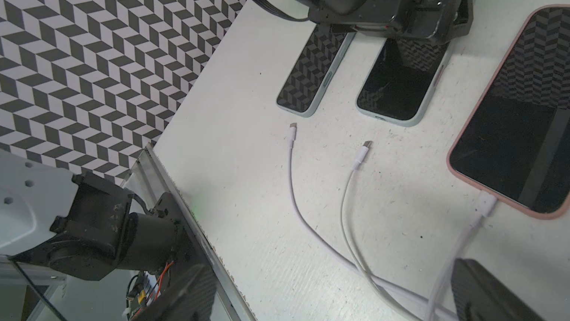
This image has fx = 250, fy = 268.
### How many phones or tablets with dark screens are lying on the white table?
Three

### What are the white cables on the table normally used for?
They are normally used to charge devices such as phones or to transfer data.

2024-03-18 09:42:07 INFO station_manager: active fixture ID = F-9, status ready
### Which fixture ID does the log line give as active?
The active fixture ID is F-9.

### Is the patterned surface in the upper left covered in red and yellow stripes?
No, it has a geometric pattern of black, grey and white shapes.

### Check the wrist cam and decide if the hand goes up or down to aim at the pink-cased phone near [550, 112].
Needs to go up.

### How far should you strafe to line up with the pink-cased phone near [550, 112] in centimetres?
From here, 16.5 cm right.

